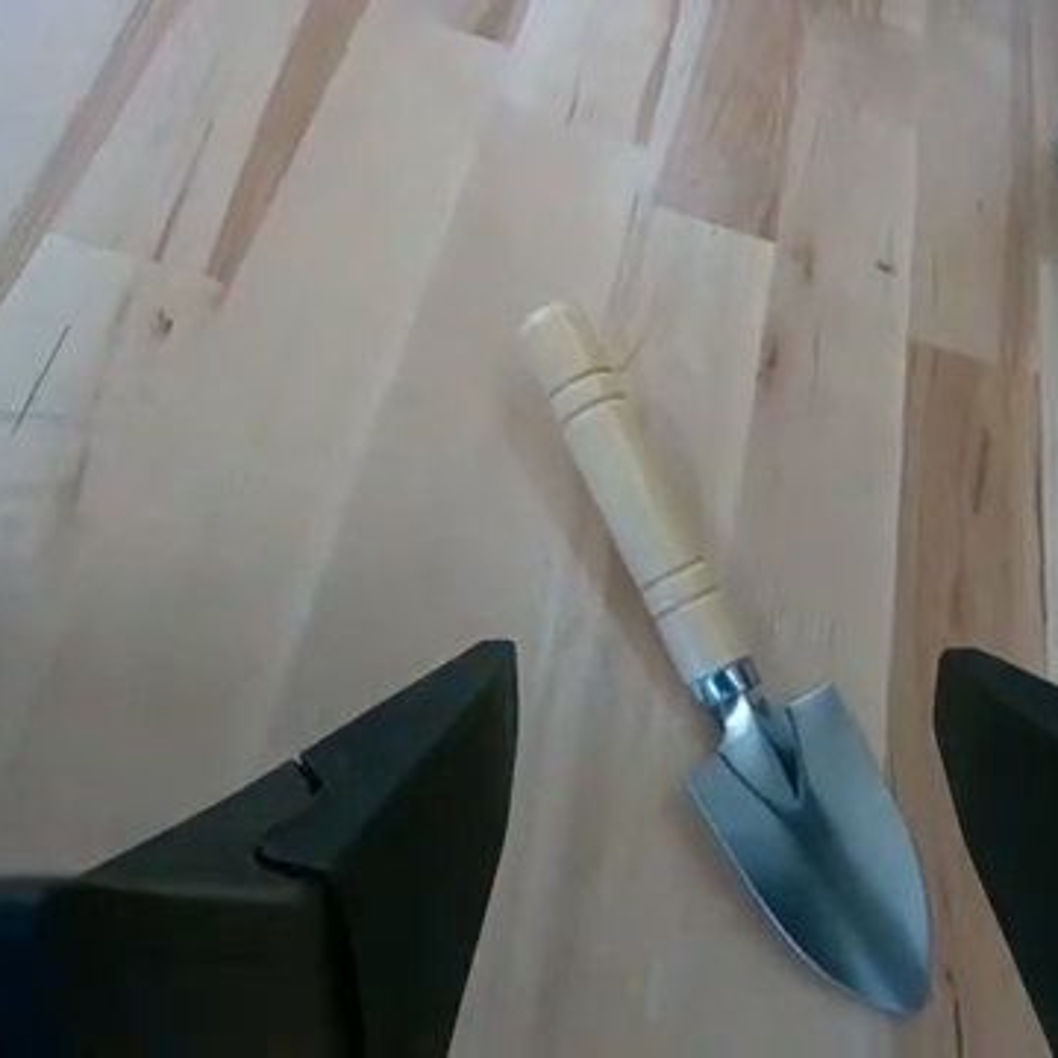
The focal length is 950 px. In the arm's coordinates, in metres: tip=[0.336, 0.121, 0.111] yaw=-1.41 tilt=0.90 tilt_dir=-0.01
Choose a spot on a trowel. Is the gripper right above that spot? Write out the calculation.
Trowel: at (715, 692)
Going straight down, the gripper lands at: (597, 877)
Error right in the picture ≈ 0.023 m
Error up in the picture ≈ 0.038 m
Picture right, in the arm's axes = (cos(yaw), sin(yaw)) = (cos(-1.41), sin(-1.41)) = (0.160, -0.987)
Picture up, in the arm's axes = (-sin(yaw), cos(yaw)) = (0.987, 0.160)
Move = error right · picture right + error up · picture up = 0.023 · (0.160, -0.987) + 0.038 · (0.987, 0.160) = (0.041, -0.017) m
Target = tip + move = (0.336, 0.121) + (0.041, -0.017) = (0.377, 0.104) m
Length of the move = √(0.041² + (-0.017)²) = 0.044 m
Lined up (within 0.02 m)? 0.044 ≥ 0.02, so no
